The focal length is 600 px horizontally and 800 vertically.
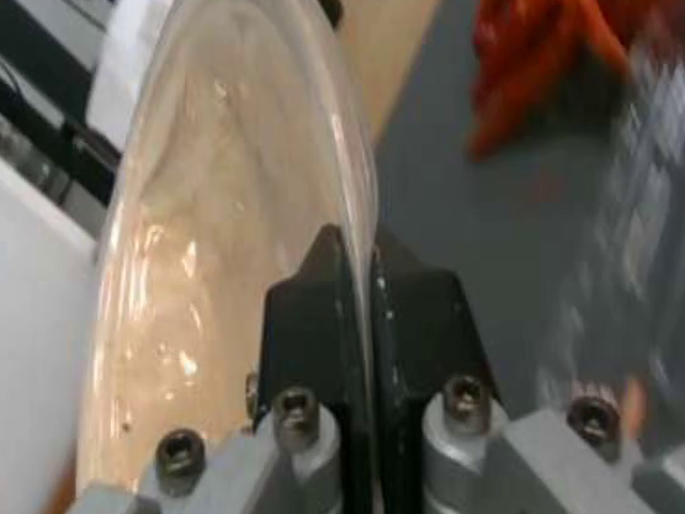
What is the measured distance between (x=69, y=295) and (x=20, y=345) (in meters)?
0.042

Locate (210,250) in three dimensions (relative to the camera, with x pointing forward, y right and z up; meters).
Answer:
(0.205, -0.046, 0.001)

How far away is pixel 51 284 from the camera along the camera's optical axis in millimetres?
422

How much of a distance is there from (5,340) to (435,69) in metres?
0.322

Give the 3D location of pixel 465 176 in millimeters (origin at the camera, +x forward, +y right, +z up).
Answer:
(276, 55, 27)

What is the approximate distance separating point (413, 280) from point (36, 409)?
38.7cm

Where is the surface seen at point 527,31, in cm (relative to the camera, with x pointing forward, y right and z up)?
(24.6, 7.5, 6.9)

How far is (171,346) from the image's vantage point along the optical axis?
209mm

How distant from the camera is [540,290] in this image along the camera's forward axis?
21.3 cm

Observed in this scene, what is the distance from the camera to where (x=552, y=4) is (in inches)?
9.08

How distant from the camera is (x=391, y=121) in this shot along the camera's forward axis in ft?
1.191

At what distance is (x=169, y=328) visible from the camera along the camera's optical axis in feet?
0.688

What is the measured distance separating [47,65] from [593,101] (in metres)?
0.523

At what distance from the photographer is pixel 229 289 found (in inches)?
7.92

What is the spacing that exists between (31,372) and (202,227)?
28.2cm

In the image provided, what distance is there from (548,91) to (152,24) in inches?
12.08

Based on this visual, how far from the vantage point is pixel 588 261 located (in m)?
0.200

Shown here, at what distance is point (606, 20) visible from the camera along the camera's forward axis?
210 millimetres
